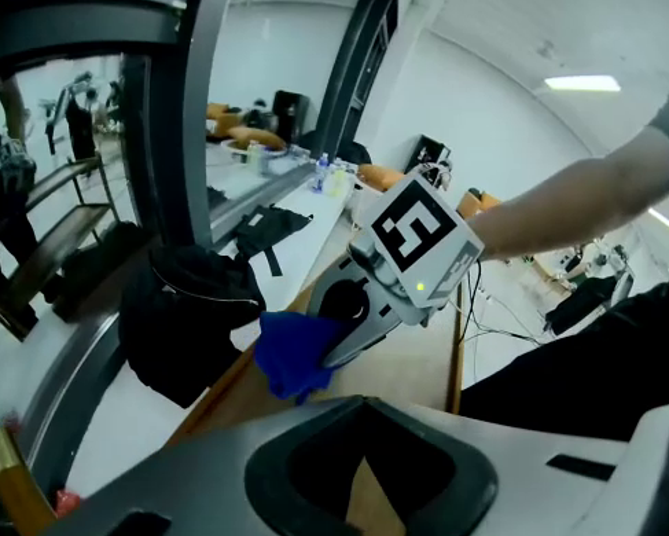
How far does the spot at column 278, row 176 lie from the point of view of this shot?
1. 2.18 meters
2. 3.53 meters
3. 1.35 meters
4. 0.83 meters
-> 3. 1.35 meters
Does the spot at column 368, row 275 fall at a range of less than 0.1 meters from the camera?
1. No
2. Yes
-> 1. No
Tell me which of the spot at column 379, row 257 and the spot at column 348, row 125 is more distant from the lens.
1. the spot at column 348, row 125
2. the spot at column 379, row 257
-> 1. the spot at column 348, row 125
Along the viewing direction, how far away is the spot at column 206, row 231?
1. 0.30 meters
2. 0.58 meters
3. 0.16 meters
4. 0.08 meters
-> 2. 0.58 meters
